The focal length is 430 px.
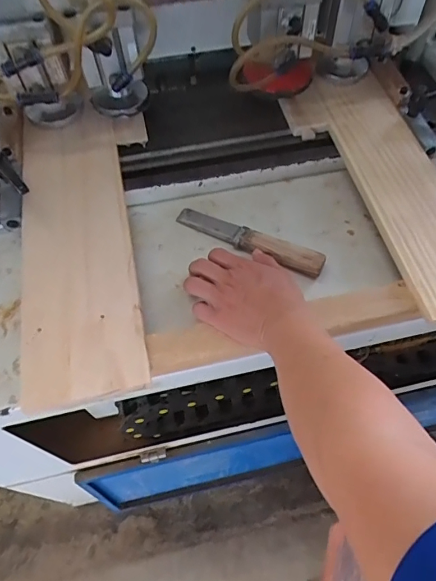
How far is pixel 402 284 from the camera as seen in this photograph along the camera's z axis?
0.479 metres

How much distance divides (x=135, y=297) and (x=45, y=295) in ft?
0.307

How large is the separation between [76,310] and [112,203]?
13.7cm

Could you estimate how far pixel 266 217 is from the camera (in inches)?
22.43

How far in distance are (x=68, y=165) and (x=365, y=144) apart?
0.377m

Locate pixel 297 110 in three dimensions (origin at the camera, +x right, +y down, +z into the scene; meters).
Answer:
(0.112, -0.253, 0.611)

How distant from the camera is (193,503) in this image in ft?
3.639

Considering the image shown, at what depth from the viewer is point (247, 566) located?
3.423 ft

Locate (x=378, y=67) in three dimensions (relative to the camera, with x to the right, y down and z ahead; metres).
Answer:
(0.225, -0.312, 0.606)

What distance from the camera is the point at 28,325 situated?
44.7 cm

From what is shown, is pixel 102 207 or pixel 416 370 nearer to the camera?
pixel 102 207

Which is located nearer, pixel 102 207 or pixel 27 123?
pixel 102 207

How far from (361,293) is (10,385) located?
39.2 centimetres

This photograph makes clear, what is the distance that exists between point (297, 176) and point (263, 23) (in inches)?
7.39

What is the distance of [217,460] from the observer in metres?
0.982

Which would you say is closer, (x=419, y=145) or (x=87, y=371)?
(x=87, y=371)

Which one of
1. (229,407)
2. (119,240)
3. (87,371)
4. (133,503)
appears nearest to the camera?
(87,371)

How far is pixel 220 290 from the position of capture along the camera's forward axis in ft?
1.475

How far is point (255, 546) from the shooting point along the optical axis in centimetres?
106.9

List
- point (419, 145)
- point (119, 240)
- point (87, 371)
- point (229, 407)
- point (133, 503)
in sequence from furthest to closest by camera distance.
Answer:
point (133, 503)
point (229, 407)
point (419, 145)
point (119, 240)
point (87, 371)

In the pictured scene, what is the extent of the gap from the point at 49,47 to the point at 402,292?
0.488 m

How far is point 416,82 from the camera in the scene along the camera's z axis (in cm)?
60.6

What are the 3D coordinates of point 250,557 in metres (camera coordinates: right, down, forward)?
(0.081, 0.669, 1.053)
